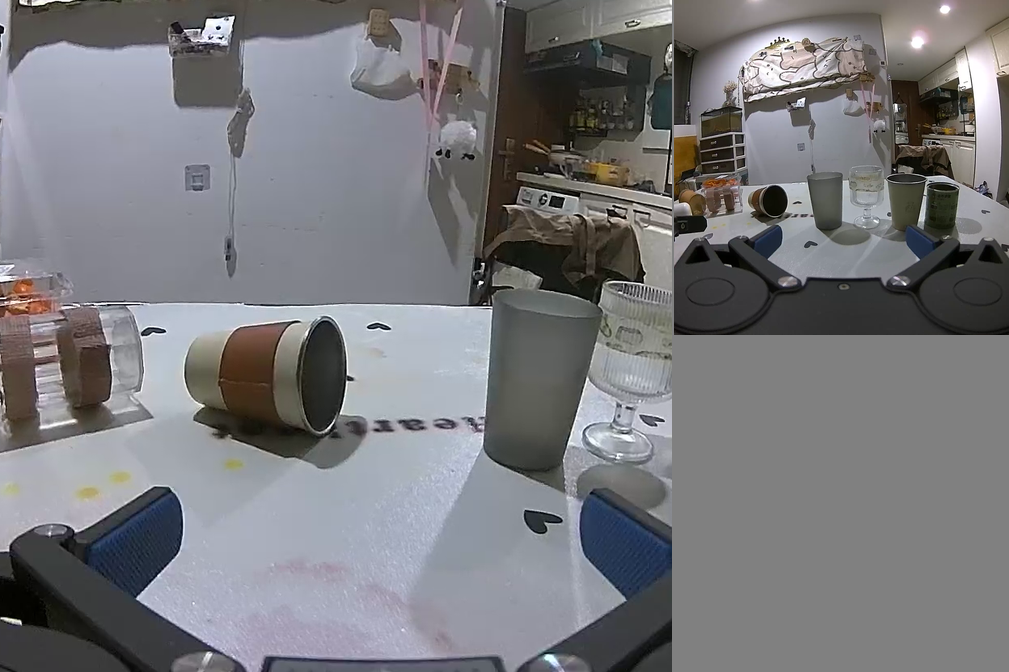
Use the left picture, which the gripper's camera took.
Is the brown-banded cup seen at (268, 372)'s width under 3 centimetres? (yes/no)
No
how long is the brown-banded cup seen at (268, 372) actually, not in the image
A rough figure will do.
12 centimetres
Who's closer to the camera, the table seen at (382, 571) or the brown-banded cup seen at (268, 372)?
The table
